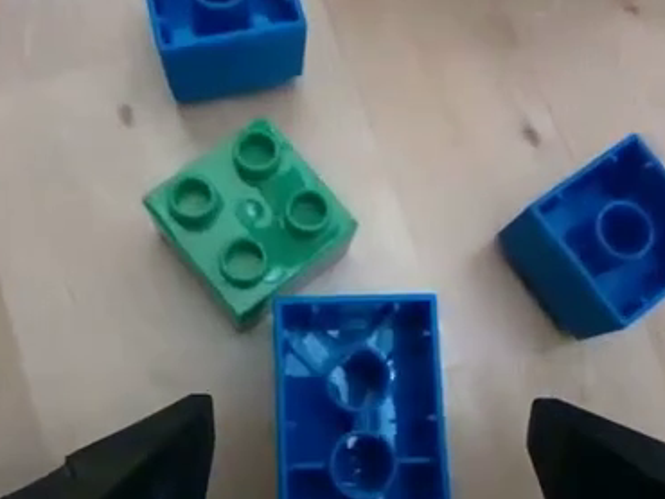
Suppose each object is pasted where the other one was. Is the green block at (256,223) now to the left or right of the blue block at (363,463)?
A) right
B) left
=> A
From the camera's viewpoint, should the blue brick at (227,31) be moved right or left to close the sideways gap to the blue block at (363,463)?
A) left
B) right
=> B
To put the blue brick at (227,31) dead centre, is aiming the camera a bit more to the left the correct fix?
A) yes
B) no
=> A
